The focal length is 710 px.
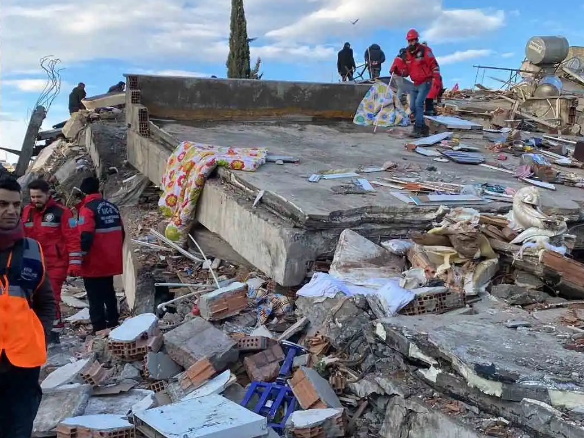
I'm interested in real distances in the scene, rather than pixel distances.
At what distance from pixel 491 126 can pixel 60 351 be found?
31.2 feet

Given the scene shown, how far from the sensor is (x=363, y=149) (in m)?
9.70

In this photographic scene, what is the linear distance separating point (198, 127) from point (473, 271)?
21.3ft

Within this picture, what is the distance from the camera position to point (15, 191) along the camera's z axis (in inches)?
136

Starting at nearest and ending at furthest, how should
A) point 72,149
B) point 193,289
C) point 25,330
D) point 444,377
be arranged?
point 25,330
point 444,377
point 193,289
point 72,149

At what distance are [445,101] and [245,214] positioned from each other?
39.3ft

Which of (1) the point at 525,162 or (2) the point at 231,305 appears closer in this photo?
(2) the point at 231,305

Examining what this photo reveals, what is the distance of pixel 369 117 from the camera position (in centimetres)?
1237

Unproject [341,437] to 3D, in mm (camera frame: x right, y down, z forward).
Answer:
(300, 1314, 4271)

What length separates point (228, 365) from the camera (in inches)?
196

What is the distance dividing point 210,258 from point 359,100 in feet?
20.5

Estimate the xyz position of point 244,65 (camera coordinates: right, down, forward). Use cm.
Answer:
(-196, -629, 2893)

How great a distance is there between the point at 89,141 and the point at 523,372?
11.1 m

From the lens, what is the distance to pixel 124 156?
11957 millimetres

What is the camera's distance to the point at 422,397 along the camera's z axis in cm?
405

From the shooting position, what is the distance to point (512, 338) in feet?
14.5

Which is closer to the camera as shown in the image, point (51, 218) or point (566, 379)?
point (566, 379)

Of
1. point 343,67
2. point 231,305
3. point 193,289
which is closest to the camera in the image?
point 231,305

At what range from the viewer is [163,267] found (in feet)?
24.4

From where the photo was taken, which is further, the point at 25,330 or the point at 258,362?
the point at 258,362

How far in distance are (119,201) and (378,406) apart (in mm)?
6697

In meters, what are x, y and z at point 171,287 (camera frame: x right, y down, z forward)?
(-1.20, 0.68, 7.05)

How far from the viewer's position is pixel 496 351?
4.08 m
